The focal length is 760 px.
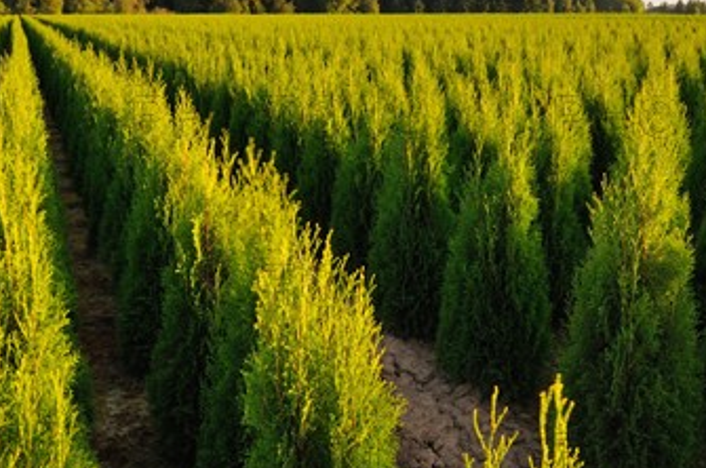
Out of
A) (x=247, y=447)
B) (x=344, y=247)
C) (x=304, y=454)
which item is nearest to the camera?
(x=304, y=454)

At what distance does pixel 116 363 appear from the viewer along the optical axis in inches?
326

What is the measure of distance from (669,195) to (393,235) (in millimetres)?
3350

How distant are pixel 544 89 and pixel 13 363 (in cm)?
994

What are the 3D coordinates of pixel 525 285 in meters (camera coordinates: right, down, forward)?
(1.57, 0.46, 6.99)

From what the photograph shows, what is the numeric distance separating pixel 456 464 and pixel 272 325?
3084 millimetres

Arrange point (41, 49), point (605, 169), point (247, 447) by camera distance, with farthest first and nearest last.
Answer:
point (41, 49)
point (605, 169)
point (247, 447)

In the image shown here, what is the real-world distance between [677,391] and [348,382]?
10.1ft

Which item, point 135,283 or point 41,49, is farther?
point 41,49

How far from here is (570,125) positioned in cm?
921

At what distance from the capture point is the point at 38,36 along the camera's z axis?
3800 centimetres

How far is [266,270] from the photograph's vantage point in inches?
181

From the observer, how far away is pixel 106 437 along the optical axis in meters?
6.89

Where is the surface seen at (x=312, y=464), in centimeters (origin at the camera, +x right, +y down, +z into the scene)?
(-20, 114, 387)

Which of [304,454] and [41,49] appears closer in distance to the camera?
[304,454]

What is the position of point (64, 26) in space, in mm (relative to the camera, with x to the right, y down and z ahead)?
(-17482, -12554, 44493)

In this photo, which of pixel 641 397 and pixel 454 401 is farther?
pixel 454 401

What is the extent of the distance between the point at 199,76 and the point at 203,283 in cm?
1222

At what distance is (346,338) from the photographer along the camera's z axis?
3854 millimetres

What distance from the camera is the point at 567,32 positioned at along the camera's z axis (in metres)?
27.4

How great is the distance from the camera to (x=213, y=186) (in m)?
5.98

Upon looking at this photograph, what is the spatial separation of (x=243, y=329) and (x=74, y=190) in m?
12.5

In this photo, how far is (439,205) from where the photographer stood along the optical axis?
27.5 ft
